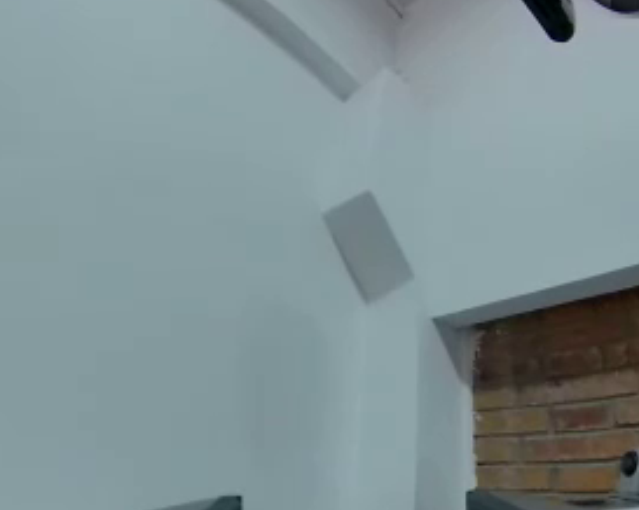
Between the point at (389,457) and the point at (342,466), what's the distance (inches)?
4.0 in
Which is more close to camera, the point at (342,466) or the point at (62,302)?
the point at (62,302)
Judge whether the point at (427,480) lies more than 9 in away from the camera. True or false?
true
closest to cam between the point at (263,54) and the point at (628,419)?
the point at (628,419)
